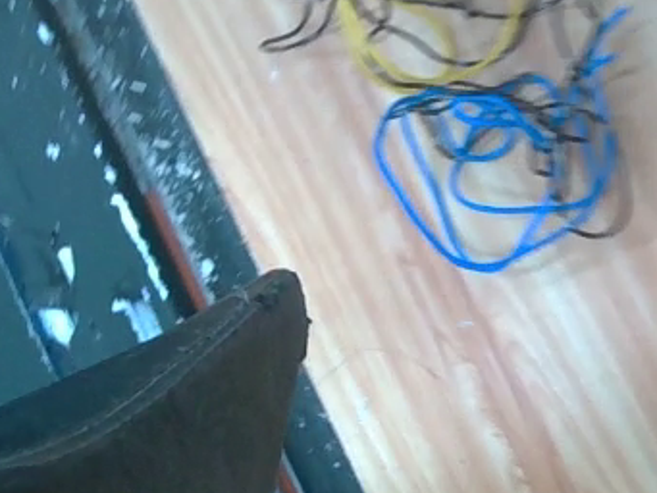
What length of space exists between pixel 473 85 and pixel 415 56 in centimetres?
2.3

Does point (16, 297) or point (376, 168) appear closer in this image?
point (376, 168)

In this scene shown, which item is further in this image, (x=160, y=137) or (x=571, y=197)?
(x=160, y=137)

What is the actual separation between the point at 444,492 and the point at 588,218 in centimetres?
10.7

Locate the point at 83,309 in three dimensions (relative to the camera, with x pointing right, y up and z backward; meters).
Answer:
(-0.090, -0.023, -0.343)

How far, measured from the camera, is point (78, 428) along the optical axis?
8.7 centimetres

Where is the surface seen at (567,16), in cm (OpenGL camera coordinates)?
(7.0, 6.8, -23.4)

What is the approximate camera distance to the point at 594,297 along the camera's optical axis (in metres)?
0.24

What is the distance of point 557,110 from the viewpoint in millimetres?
239

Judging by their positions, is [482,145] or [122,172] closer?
[482,145]

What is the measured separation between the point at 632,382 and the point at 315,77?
0.14 m

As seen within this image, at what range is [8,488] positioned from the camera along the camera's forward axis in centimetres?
7.1

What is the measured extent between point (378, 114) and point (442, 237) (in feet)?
0.15

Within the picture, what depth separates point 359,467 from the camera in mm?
296

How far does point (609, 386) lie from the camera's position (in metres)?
0.24

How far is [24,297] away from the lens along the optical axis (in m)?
0.35

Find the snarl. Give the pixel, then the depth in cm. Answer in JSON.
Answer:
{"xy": [451, 29], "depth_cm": 25.3}

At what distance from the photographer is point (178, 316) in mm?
325
